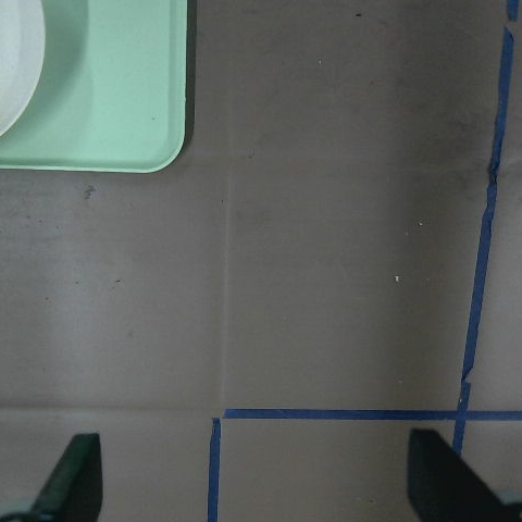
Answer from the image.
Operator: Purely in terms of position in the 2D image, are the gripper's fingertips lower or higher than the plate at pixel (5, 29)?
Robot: Lower.
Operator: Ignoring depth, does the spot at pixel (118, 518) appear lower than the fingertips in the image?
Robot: Yes.
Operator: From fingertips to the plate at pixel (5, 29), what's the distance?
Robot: 39.2 centimetres.
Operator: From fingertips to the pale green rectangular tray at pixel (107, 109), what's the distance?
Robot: 33.6 centimetres.
